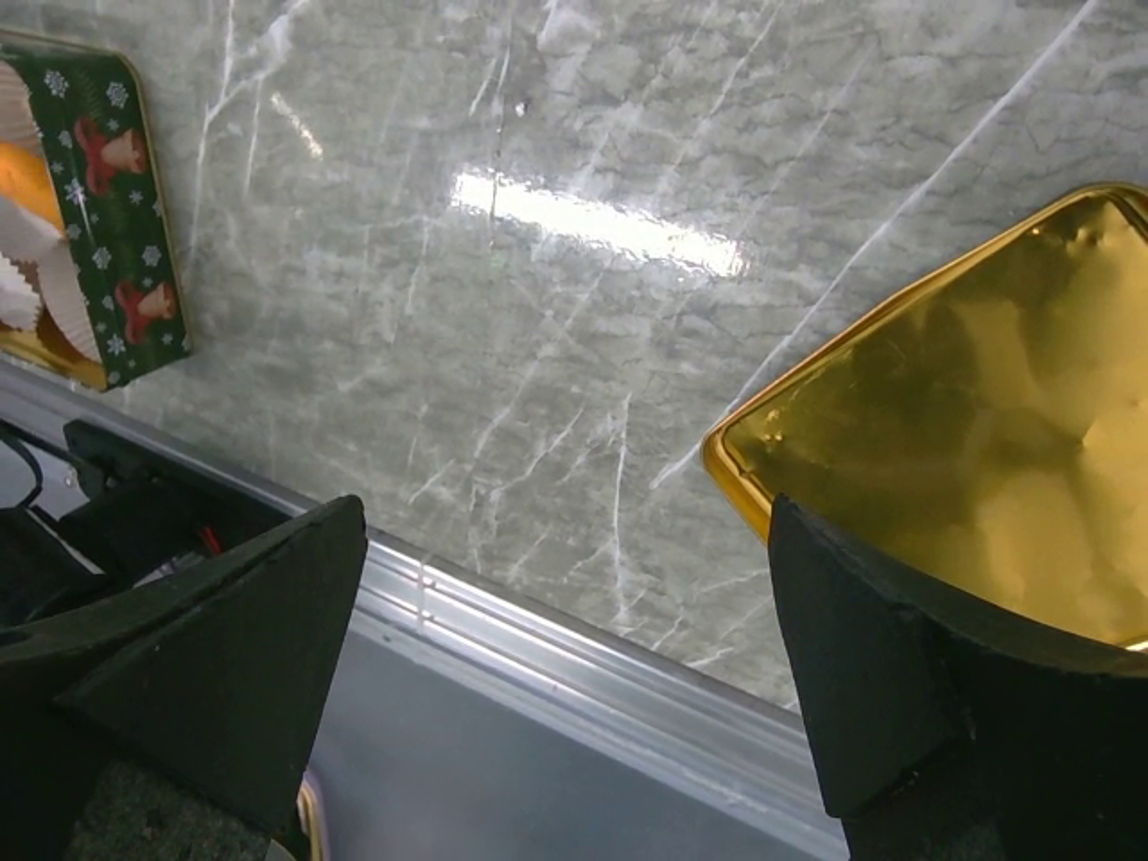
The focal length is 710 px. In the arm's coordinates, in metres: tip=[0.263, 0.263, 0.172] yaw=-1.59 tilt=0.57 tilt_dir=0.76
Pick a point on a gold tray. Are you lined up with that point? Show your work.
Gold tray: pixel (965, 429)
Spot straight below the gripper: (744, 300)
Gap right in the image ~ 0.088 m
Gap up in the image ~ -0.039 m
Image right, in the arm's axes = (cos(yaw), sin(yaw)) = (cos(-1.59), sin(-1.59)) = (-0.019, -1.000)
Image up, in the arm's axes = (-sin(yaw), cos(yaw)) = (1.000, -0.019)
Move = gap right * image right + gap up * image up = 0.088 * (-0.019, -1.000) + (-0.039) * (1.000, -0.019) = (-0.041, -0.087) m
Target = tip + move = (0.263, 0.263) + (-0.041, -0.087) = (0.222, 0.176) m
Length of the move = sqrt((-0.041)**2 + (-0.087)**2) = 0.096 m
Lined up (within 0.02 m)? 0.096 >= 0.02, so no
